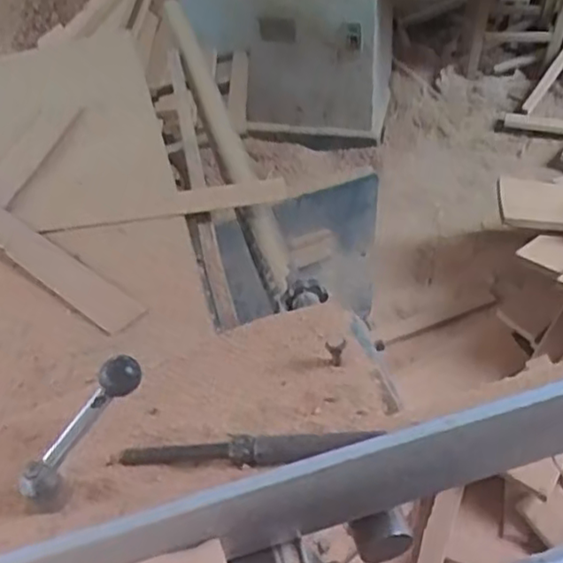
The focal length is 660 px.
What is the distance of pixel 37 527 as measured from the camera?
1.652 ft

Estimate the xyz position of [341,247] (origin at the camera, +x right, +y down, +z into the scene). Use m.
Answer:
(0.109, -0.062, 1.214)

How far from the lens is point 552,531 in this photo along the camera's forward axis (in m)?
1.323

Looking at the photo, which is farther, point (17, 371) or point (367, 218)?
point (367, 218)

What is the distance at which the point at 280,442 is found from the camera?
1.706ft

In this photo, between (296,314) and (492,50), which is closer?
(296,314)

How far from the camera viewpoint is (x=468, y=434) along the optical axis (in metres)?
0.497

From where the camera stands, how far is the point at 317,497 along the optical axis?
49.7 centimetres

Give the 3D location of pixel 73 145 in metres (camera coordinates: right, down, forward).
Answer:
(-0.315, -0.205, 1.006)

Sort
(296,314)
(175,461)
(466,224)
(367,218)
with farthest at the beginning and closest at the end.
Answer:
(466,224), (367,218), (296,314), (175,461)

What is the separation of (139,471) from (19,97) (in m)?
0.834

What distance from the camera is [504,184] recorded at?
5.174 ft

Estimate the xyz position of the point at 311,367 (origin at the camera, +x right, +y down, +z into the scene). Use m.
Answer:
(0.027, 0.077, 0.595)

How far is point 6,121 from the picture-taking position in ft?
3.341

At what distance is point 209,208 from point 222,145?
21.7 centimetres

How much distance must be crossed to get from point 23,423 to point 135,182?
45.2cm

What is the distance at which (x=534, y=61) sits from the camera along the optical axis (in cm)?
226.4

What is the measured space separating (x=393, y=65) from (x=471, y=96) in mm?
316

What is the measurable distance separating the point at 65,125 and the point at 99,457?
64.3 cm

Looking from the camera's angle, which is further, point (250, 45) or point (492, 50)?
point (492, 50)

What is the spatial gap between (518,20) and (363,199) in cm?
139.8

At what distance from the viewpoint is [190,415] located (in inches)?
22.39

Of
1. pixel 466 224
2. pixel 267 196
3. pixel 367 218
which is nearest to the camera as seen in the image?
pixel 267 196
